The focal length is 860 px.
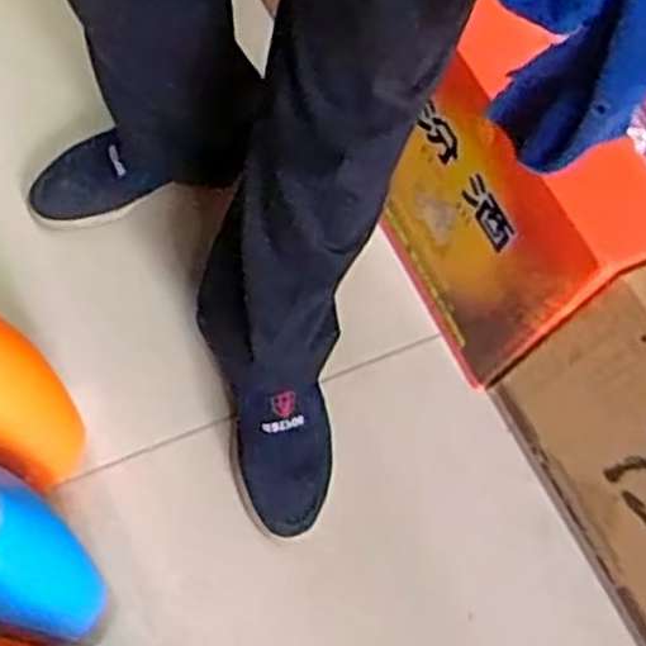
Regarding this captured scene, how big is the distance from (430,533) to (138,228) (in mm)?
454

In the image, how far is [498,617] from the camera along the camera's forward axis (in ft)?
2.826

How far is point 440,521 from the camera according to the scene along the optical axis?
0.906m

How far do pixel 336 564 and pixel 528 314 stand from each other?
12.38 inches

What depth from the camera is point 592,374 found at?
2.584 ft

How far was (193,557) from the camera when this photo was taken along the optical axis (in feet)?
2.723

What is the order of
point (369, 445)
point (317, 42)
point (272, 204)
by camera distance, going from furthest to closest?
1. point (369, 445)
2. point (272, 204)
3. point (317, 42)

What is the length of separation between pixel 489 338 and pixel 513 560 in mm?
215

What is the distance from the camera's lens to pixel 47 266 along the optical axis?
941 millimetres

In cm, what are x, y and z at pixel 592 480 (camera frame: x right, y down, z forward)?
(23.6, 14.2, 83.5)

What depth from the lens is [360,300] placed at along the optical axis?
982mm

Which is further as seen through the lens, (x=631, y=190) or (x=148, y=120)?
(x=148, y=120)

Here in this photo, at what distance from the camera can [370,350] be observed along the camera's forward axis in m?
0.975

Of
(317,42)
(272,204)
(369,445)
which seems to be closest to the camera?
(317,42)

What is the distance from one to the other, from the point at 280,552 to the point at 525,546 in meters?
0.235

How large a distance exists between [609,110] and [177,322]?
2.005 ft

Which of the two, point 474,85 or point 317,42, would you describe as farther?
point 474,85

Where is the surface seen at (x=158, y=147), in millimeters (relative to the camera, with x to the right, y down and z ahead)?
(-172, -183, 882)

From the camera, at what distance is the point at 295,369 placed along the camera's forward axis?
2.731 ft

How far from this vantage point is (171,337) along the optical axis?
0.921 m

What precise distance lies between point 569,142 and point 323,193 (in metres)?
0.259

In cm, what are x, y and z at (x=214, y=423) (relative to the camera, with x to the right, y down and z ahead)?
(-11.4, 10.4, 88.5)

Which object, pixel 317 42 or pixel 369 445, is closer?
pixel 317 42
